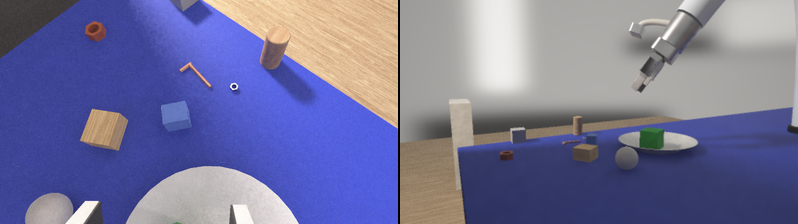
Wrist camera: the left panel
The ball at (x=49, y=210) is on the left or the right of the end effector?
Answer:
Left.
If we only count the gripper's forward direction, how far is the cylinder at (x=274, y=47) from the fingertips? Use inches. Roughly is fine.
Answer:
7 inches.
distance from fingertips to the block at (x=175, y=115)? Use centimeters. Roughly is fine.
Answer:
15 centimeters.
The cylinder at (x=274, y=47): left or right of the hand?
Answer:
Right.
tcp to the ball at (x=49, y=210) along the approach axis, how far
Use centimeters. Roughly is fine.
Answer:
9 centimeters.
